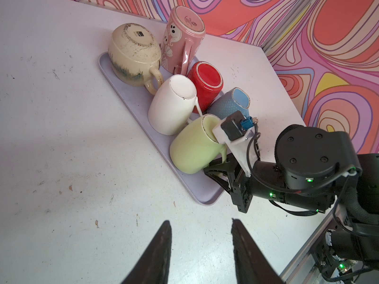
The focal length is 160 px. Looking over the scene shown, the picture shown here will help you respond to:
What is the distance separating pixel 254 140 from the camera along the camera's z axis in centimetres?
23.3

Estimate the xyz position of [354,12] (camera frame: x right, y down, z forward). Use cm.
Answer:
(58.6, -43.1, 51.0)

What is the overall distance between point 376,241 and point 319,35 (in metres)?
0.688

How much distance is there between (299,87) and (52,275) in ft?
3.051

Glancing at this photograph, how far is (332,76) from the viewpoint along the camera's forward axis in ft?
1.933

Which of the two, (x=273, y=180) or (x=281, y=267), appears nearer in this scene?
(x=273, y=180)

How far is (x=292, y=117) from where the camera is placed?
2.036 ft

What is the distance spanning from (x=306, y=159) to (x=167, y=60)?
368mm

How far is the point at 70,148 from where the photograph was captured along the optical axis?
274 mm

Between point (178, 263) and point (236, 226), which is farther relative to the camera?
point (178, 263)

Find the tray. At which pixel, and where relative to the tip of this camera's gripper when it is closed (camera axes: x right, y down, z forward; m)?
(195, 189), offset (0.006, 0.043, 0.235)

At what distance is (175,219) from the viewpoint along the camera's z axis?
295 mm

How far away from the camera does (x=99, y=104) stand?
321 millimetres

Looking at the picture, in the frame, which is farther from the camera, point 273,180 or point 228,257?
point 228,257

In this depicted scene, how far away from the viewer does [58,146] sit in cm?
26.8

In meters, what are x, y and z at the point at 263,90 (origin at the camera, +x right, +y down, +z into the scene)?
(0.298, -0.192, 0.609)

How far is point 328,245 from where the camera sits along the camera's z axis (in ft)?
1.329

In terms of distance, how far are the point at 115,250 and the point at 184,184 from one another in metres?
0.141
